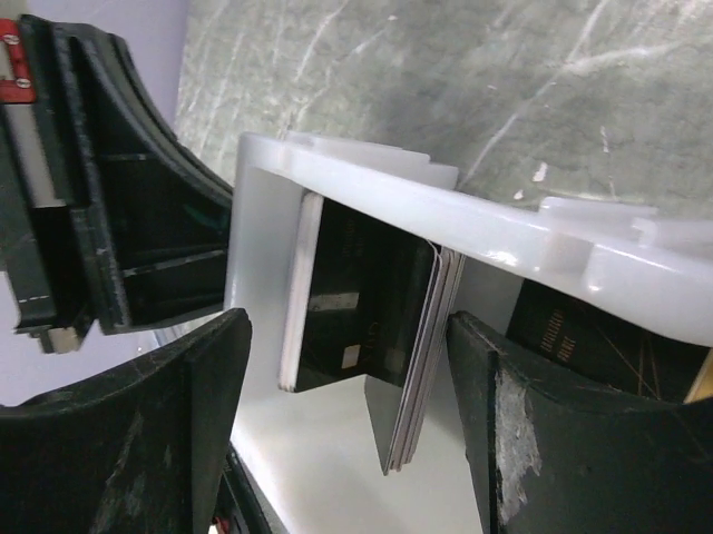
Input: Find out if the point at (42, 330) is farther than 20 cm from the camera
[A] No [B] Yes
Output: A
Input: How far is the point at (555, 446) from where the picture was taken?
[A] 3 cm [B] 7 cm [C] 14 cm
Output: B
Input: How far is the point at (169, 480) away from the point at (173, 231)?
[A] 9 cm [B] 3 cm [C] 1 cm [D] 5 cm
Output: A
Input: camera to the point at (173, 231) distance pls
[A] 10 cm [B] 16 cm [C] 6 cm [D] 4 cm
Output: B
Input: Let me check the distance from the point at (555, 446) to the point at (168, 23).
[A] 23 cm [B] 50 cm
Output: B
Input: Depth of the point at (300, 124) from the viewer?
[A] 58 cm [B] 12 cm [C] 6 cm [D] 27 cm
Output: D
